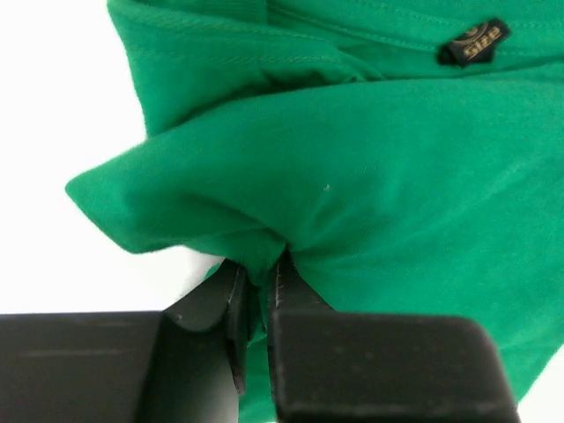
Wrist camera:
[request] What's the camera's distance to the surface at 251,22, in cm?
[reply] 9.9
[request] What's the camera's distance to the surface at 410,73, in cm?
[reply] 11.4
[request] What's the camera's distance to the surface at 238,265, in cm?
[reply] 11.6
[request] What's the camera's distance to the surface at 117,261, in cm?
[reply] 16.1
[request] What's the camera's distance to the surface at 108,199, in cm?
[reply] 11.5
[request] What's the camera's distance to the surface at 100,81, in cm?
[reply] 11.5
